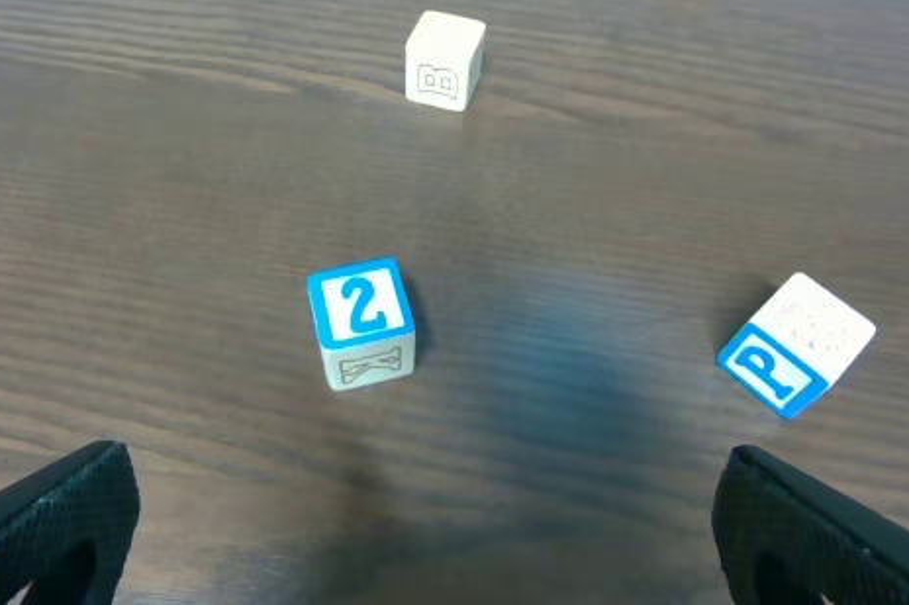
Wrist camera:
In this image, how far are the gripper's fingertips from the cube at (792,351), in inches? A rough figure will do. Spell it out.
Six inches.
